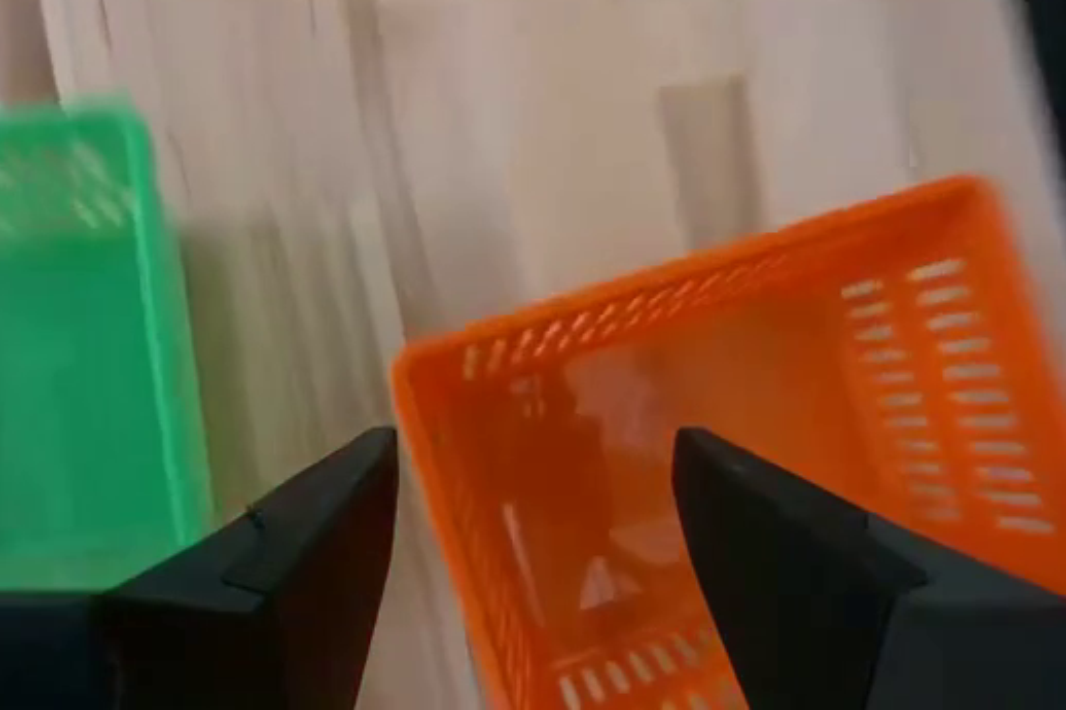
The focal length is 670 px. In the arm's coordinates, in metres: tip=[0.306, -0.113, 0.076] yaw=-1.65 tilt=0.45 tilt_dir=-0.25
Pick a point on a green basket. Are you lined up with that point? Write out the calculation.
Green basket: pixel (1, 340)
Where the gripper would land: (491, 433)
Gap right in the picture ≈ -0.153 m
Gap up in the picture ≈ 0.029 m
Picture right, in the arm's axes = (cos(yaw), sin(yaw)) = (cos(-1.65), sin(-1.65)) = (-0.079, -0.997)
Picture up, in the arm's axes = (-sin(yaw), cos(yaw)) = (0.997, -0.079)
Move = gap right × picture right + gap up × picture up = -0.153 × (-0.079, -0.997) + 0.029 × (0.997, -0.079) = (0.041, 0.150) m
New position = tip + move = (0.306, -0.113) + (0.041, 0.150) = (0.347, 0.037) m
Length of the move = √(0.041² + 0.150²) = 0.156 m
Lined up (within 0.02 m)? 0.156 ≥ 0.02, so no
